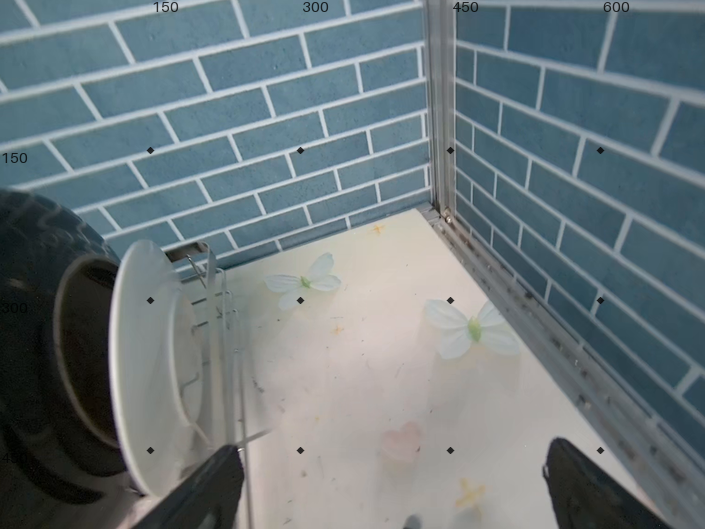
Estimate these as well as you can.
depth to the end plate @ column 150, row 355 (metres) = 0.205
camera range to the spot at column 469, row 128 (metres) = 0.445
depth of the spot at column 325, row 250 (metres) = 0.507
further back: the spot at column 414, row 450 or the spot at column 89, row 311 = spot at column 414, row 450
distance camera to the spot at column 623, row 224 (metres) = 0.242
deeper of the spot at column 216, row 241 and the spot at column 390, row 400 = spot at column 216, row 241
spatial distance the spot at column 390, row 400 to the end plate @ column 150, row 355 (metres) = 0.201
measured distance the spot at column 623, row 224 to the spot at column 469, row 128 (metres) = 0.260
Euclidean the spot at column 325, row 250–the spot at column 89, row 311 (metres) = 0.317
